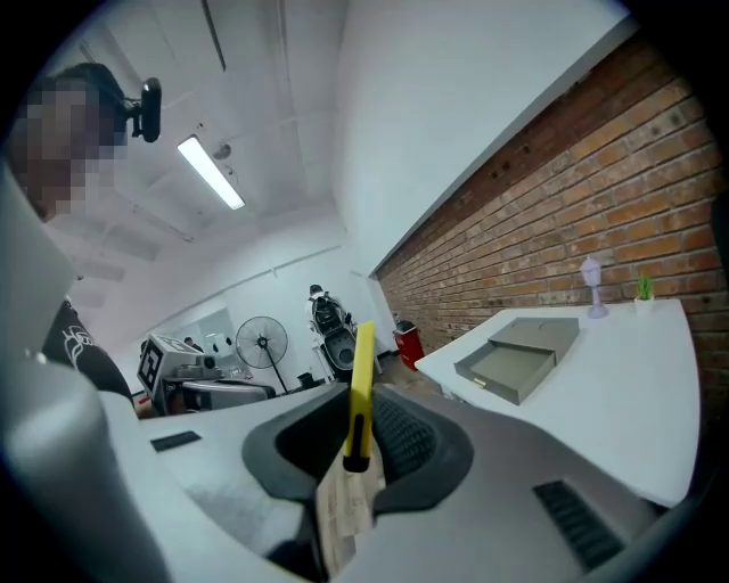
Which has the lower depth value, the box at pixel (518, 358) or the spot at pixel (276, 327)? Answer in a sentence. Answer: Comparing how far the box at pixel (518, 358) and the spot at pixel (276, 327) are from the camera, the nearer is the box at pixel (518, 358).
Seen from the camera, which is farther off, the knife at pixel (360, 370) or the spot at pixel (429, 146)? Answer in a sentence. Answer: In terms of distance to the camera, between the knife at pixel (360, 370) and the spot at pixel (429, 146) the larger belongs to the spot at pixel (429, 146).
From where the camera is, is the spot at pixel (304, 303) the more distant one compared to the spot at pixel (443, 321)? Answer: Yes.
